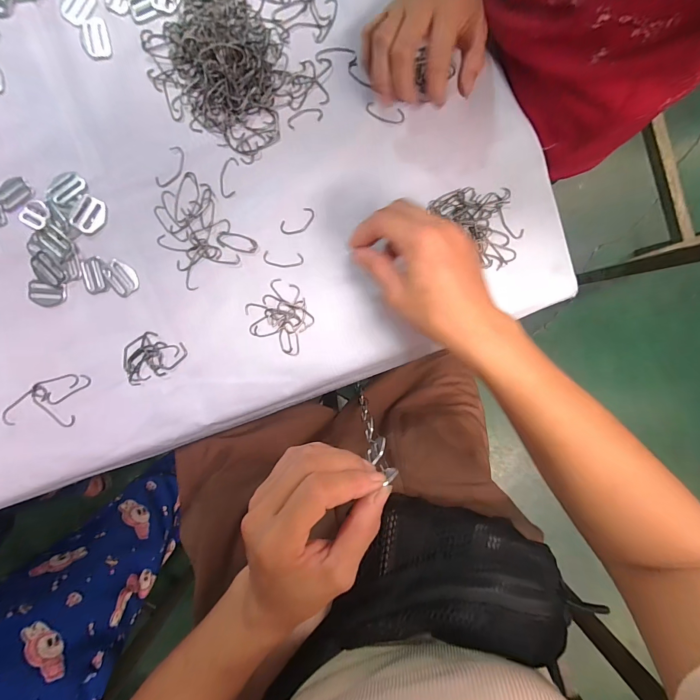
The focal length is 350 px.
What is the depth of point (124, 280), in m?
0.316
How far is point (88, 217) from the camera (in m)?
0.310
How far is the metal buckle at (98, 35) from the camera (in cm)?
31.1
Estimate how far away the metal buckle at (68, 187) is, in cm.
31.3
